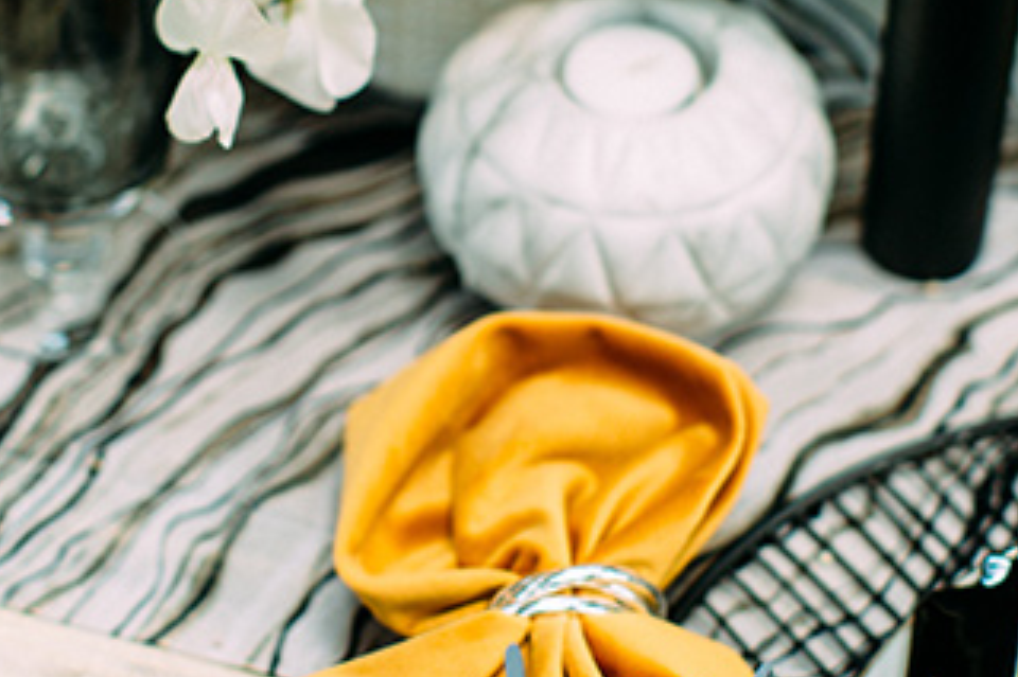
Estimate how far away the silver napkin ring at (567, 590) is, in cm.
54.3
